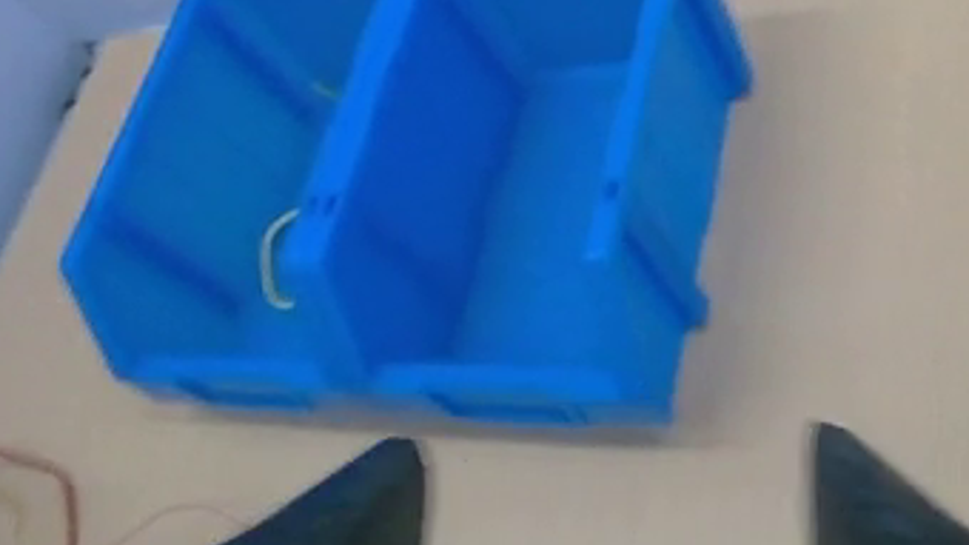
Input: How much distance separates the camera from the divided blue bin near (411, 175)?
Output: 20.8in
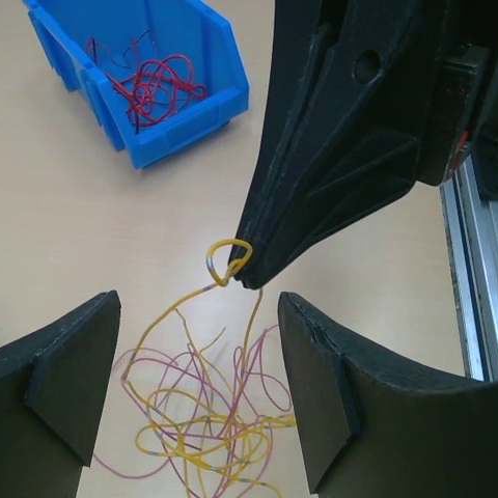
Input: How much distance separates the camera from the divided blue bin near (182, 26)?
Output: 18.6in
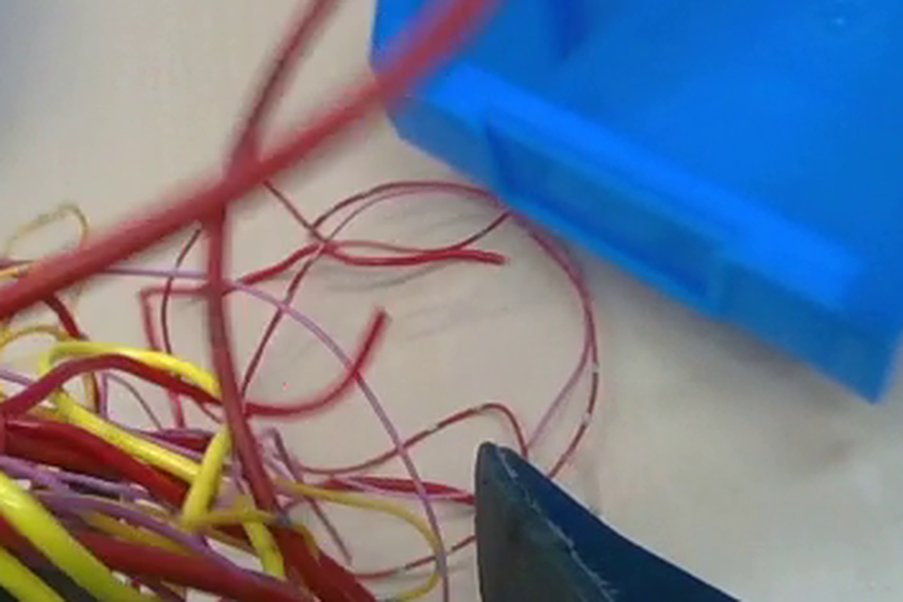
Input: How much distance separates the camera from the divided blue bin near (814, 16)?
Output: 12.0in
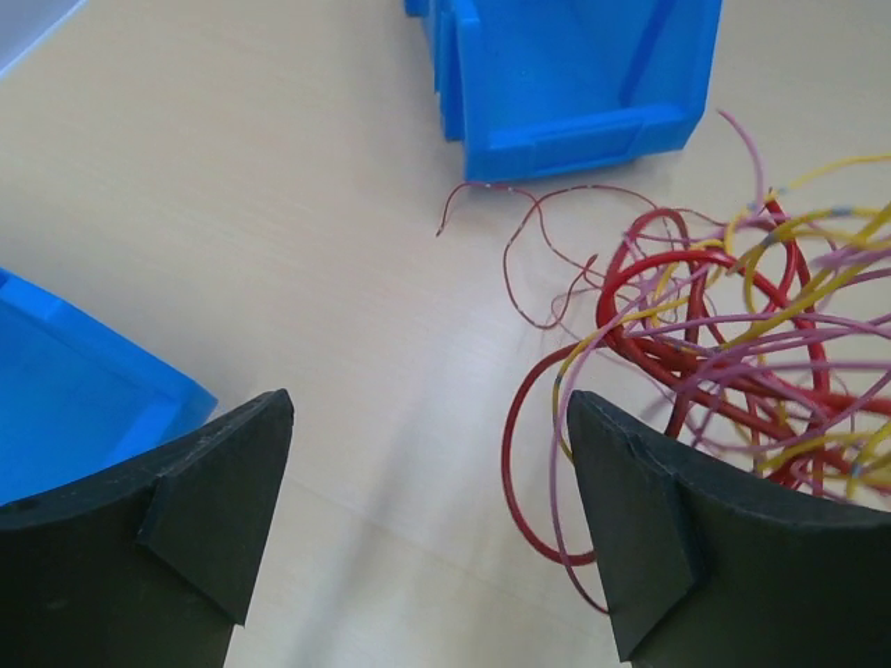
Input: How much distance separates the camera from the divided blue bin near (88, 402)?
Output: 12.0in
